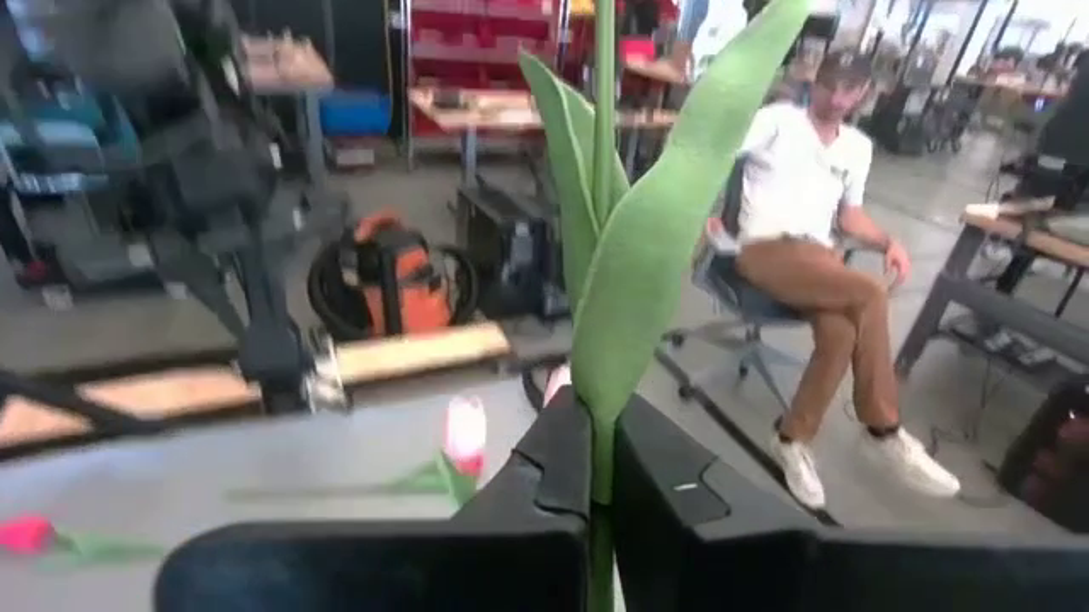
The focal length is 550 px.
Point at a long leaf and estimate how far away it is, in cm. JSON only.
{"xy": [637, 274], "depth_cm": 9.1}
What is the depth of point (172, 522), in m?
0.645
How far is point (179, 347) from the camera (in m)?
2.201
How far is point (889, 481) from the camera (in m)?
2.024
